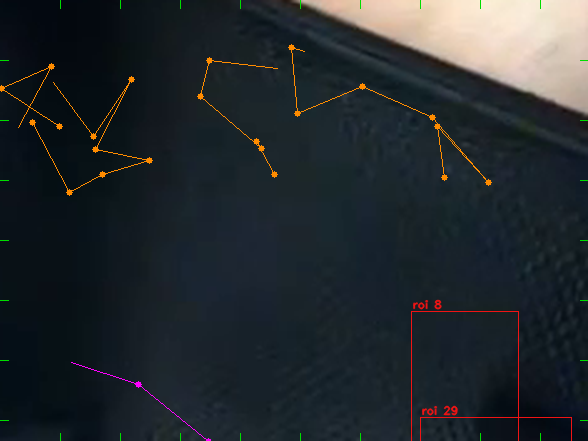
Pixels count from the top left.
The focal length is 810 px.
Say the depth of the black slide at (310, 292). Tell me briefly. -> 10.5 cm from the camera.
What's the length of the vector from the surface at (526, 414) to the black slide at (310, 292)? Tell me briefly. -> It comes to 3.1 cm.
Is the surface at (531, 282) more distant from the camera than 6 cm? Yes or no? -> yes
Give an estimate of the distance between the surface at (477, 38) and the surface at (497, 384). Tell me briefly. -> Estimated: 4.8 cm.
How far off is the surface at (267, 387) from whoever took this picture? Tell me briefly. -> 10.6 cm from the camera.
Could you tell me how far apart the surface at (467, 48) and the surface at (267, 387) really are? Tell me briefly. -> 5.4 cm or so.
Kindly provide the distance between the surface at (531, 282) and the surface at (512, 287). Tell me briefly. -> Somewhere around 0.2 cm.
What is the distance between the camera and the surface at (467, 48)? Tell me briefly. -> Roughly 11.6 cm from the viewpoint.
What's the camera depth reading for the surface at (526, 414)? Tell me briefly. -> Around 9.9 cm.
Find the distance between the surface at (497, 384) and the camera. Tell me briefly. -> Roughly 9.8 cm from the viewpoint.
